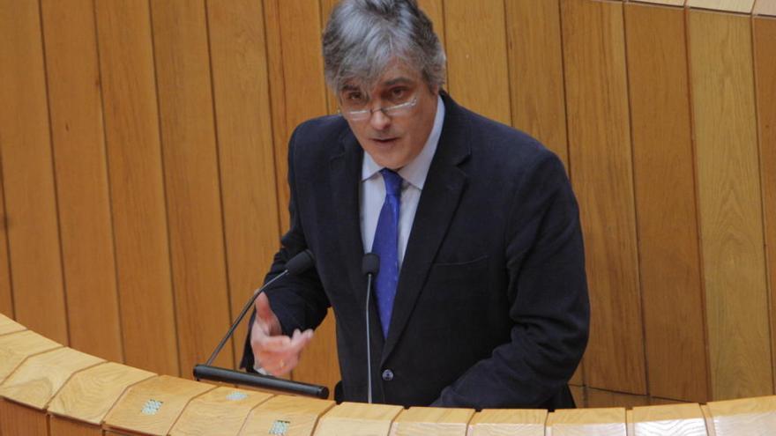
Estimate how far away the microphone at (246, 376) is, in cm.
856.2
